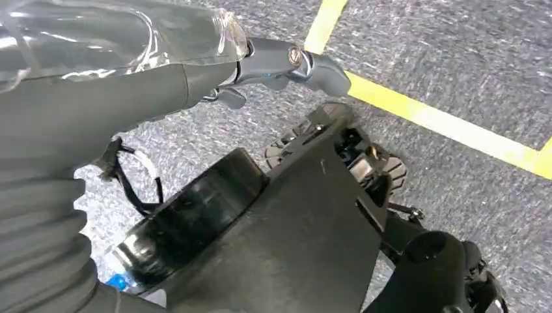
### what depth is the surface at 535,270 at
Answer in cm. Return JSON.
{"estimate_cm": 27.3}

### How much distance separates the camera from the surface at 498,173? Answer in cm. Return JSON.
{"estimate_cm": 24.6}

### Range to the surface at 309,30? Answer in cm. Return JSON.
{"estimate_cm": 23.4}

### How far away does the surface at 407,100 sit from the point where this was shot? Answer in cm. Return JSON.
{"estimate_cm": 23.7}

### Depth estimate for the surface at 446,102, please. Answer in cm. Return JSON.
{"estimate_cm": 23.2}

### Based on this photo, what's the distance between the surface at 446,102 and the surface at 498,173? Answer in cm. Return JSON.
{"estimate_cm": 8.2}

